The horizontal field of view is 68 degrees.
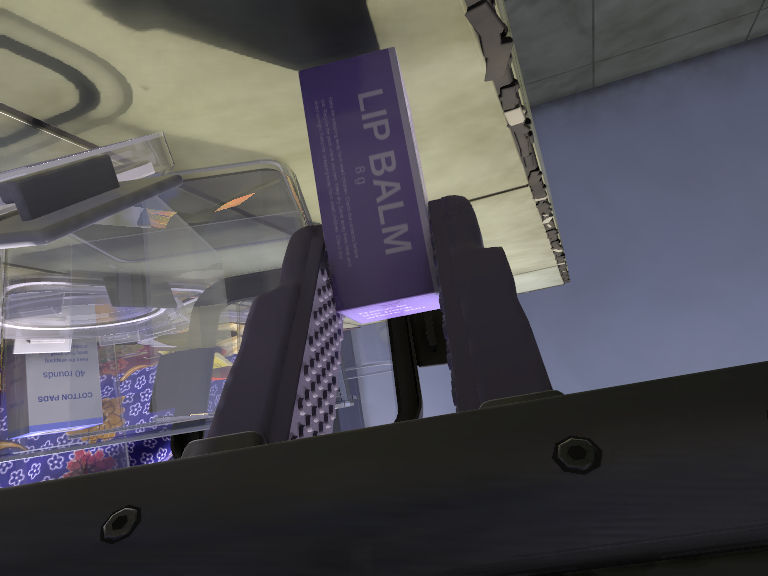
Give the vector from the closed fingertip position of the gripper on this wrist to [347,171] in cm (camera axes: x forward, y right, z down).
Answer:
(-1.2, -0.9, -1.7)

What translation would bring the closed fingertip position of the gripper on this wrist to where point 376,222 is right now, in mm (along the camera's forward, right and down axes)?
(-15, -2, -4)

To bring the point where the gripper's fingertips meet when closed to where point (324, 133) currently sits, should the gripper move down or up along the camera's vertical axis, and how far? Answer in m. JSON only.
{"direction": "up", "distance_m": 0.027}

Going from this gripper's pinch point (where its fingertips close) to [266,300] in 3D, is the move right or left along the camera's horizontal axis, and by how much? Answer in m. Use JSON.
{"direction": "left", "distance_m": 0.025}

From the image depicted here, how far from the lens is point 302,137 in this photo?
0.213 meters

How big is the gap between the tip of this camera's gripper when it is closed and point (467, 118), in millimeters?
91

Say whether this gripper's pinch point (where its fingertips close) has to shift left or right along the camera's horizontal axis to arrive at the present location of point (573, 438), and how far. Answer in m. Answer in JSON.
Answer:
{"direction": "right", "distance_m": 0.019}

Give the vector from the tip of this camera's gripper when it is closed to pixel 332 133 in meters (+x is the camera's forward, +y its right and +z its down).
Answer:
(-0.009, -0.013, -0.027)

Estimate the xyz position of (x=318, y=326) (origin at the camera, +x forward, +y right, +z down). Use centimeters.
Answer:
(11.9, -1.4, 0.8)

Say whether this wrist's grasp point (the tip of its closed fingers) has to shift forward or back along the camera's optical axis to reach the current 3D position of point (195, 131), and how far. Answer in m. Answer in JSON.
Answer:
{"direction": "forward", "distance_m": 0.045}

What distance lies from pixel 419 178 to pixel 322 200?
2.4 centimetres

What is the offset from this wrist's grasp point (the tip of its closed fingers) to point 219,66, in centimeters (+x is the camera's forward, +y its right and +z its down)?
(1.1, -4.7, -5.1)

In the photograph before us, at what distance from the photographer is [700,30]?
148.0 centimetres

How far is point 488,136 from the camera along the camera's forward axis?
9.38 inches

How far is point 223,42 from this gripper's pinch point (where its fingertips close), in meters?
0.069

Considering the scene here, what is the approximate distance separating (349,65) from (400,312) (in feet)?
0.213

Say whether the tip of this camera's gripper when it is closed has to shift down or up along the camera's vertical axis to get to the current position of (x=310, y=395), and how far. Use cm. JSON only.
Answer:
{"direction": "down", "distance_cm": 3.1}

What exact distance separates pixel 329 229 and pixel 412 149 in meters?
0.028

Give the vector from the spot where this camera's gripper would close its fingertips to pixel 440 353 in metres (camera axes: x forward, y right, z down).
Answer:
(0.188, 0.033, 0.051)

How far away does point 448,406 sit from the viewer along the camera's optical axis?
1719mm
